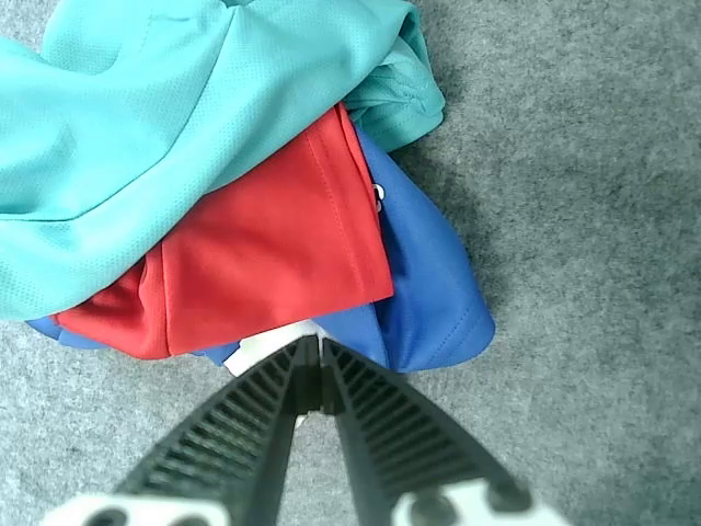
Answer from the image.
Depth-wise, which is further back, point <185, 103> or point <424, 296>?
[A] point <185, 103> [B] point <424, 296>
B
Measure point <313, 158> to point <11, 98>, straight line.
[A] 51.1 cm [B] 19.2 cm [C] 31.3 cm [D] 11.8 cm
D
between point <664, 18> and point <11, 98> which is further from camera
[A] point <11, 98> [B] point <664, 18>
B
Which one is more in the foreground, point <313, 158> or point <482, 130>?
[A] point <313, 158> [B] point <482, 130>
A
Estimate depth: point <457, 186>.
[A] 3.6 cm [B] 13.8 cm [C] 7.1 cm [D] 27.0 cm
D
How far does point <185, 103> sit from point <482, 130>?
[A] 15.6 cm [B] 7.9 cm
A
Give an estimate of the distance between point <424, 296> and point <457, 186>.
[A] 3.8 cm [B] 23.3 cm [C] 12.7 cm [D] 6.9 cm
D
